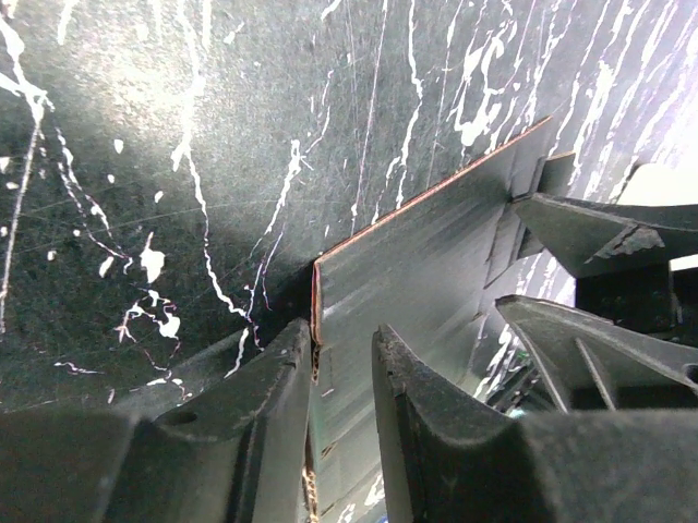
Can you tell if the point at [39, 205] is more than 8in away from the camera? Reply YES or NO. NO
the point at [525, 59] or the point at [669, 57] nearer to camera the point at [525, 59]
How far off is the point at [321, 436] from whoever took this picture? 9.0in
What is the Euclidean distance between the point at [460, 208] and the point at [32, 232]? 6.6in
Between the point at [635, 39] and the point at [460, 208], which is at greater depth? the point at [635, 39]
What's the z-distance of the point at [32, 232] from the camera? 3.5in
